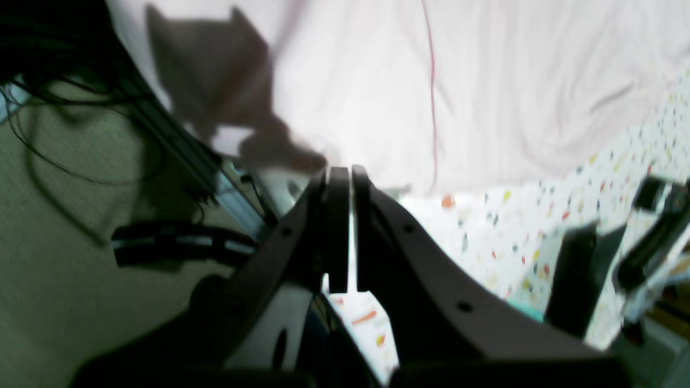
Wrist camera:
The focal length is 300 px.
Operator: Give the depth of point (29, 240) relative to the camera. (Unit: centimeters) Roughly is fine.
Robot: About 66 centimeters
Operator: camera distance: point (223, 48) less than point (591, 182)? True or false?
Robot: True
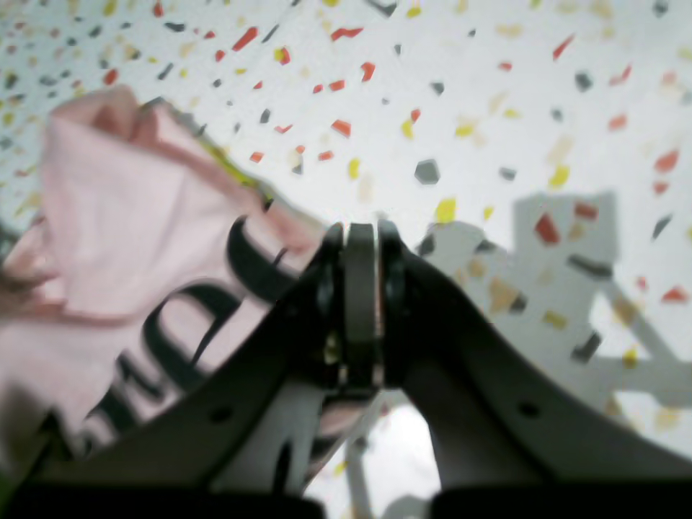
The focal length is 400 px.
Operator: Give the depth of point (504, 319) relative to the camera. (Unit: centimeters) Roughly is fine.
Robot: About 18 centimeters
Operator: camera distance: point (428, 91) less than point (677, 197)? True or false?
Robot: False
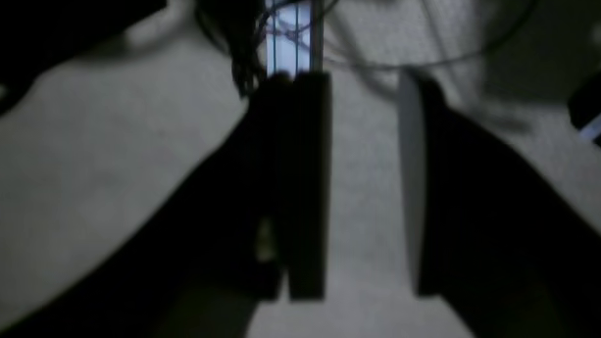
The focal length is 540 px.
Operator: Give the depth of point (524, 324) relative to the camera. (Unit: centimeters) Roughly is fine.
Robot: About 7 centimeters
